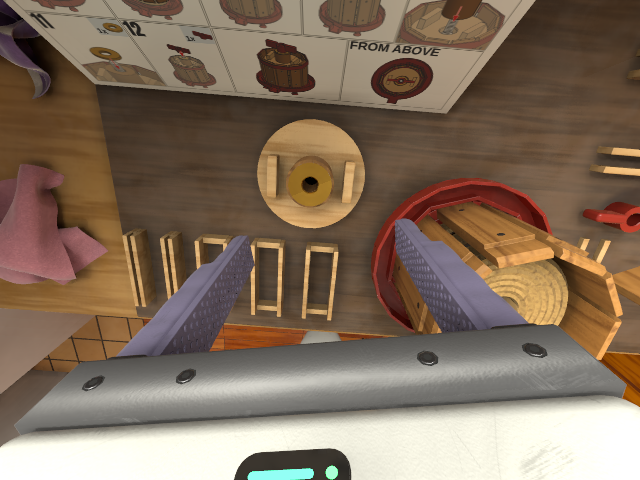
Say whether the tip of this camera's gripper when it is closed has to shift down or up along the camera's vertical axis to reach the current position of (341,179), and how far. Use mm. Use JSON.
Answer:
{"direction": "up", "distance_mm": 79}

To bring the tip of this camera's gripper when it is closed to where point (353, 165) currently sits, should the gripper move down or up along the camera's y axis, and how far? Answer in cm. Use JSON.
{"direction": "up", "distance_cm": 8.9}

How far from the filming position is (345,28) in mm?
245

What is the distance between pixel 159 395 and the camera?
0.067 meters

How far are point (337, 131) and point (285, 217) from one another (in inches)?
4.98

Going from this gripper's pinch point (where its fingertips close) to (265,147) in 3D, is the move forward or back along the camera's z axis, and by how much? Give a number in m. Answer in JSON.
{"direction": "forward", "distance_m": 0.147}

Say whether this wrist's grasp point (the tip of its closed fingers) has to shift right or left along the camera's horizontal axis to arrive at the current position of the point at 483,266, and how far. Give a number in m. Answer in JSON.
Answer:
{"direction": "right", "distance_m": 0.130}

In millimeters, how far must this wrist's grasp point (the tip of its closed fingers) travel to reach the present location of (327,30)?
185

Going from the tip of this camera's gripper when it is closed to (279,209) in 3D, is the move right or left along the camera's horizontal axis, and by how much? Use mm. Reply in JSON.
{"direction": "left", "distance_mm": 55}

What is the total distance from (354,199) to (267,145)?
0.128 meters

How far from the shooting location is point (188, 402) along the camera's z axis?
64 millimetres

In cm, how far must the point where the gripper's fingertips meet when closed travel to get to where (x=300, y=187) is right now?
13.2

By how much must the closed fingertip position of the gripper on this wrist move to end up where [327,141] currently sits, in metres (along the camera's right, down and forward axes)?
(0.007, -0.121, 0.144)

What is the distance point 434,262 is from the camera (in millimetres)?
136

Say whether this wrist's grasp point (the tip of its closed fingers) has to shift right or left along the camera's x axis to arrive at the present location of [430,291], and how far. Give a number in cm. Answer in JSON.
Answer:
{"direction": "right", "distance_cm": 4.9}

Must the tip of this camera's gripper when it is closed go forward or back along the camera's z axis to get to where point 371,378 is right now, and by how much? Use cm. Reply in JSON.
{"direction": "back", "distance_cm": 14.4}

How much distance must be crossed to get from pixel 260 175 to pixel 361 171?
5.01 inches

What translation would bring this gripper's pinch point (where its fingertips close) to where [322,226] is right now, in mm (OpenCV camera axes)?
(2, -20, 184)

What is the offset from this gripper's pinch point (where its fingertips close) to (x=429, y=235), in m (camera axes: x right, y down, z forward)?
(0.119, -0.007, 0.114)

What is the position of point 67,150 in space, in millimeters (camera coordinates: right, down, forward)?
(-340, -120, 392)
